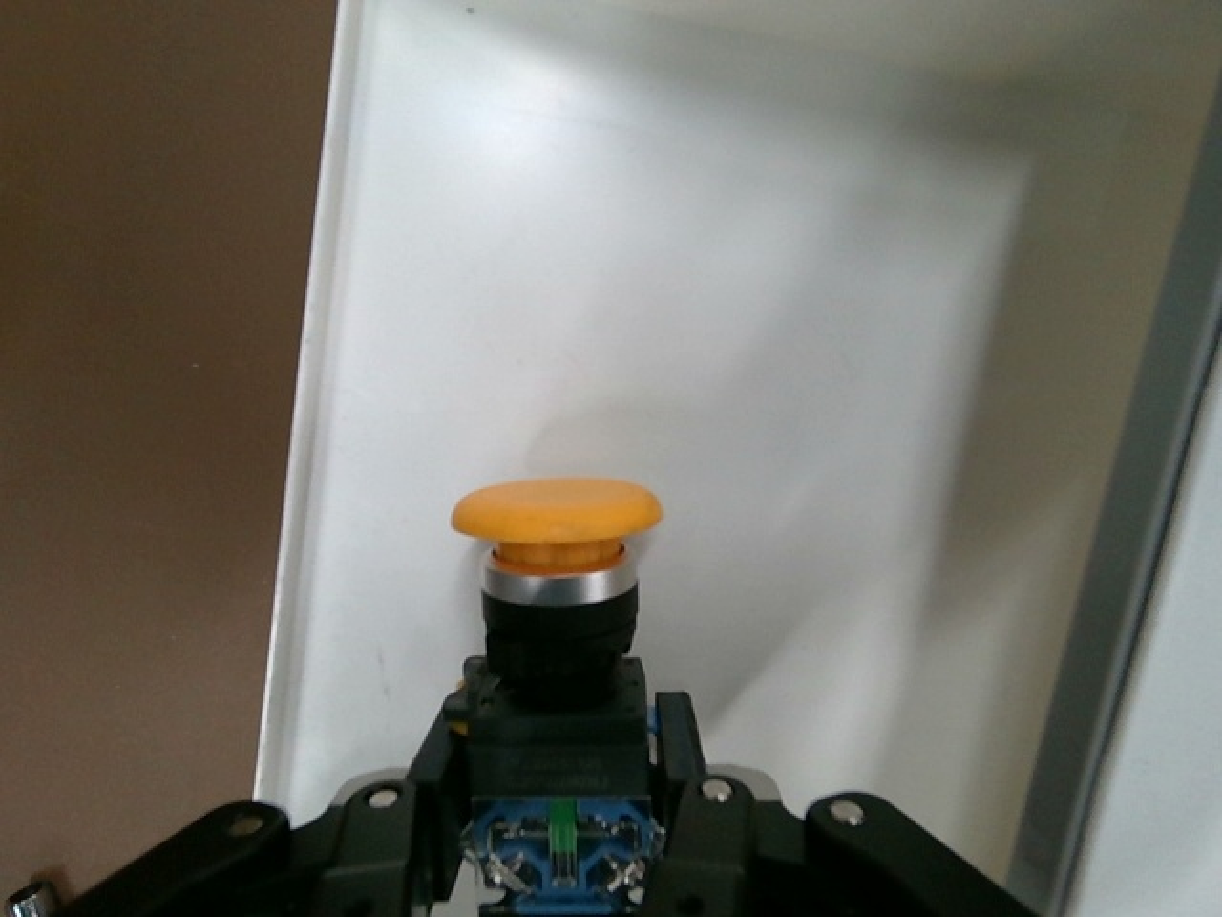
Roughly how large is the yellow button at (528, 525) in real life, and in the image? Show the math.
Real span ≈ 3.8 cm
Edge pixels: (453, 525), (653, 525)
Apparent span = 653 − 453 = 200 px
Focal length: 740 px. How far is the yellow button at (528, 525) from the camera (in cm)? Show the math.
Distance from the camera = focal length × real span ÷ apparent span = 740 × 3.8 ÷ 200 = 14.1 cm
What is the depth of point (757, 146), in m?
0.156
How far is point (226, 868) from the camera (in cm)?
9.9
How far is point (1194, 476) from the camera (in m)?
0.094
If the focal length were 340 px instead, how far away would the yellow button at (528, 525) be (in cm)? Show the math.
Distance from the camera = focal length × real span ÷ apparent span = 340 × 3.8 ÷ 200 = 6.5 cm
